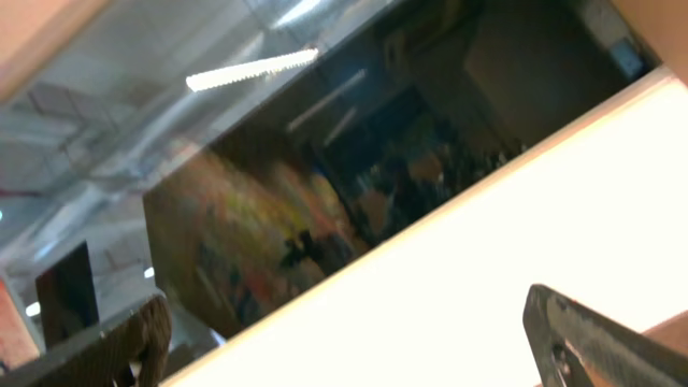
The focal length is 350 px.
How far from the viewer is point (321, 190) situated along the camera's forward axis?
80.7 centimetres

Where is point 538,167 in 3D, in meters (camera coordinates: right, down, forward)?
(0.388, -0.049, 0.683)

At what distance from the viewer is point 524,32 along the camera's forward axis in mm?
727

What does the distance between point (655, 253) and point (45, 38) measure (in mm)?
1517

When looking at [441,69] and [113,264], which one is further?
[113,264]

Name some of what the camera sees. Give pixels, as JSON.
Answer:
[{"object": "strip light", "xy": [253, 68]}]

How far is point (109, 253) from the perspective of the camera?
908 millimetres

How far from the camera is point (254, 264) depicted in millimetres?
834

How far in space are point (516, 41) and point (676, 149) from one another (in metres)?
0.358

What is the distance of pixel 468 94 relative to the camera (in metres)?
0.747

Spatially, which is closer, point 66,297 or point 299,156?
point 299,156

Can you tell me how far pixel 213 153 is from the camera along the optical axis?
867 mm

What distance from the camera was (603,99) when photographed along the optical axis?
2.271ft

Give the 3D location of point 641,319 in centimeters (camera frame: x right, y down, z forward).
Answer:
(55.3, 23.5, 63.7)

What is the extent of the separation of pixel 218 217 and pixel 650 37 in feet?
3.181

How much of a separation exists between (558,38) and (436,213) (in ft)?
1.444

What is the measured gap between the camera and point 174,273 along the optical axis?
2.867 feet
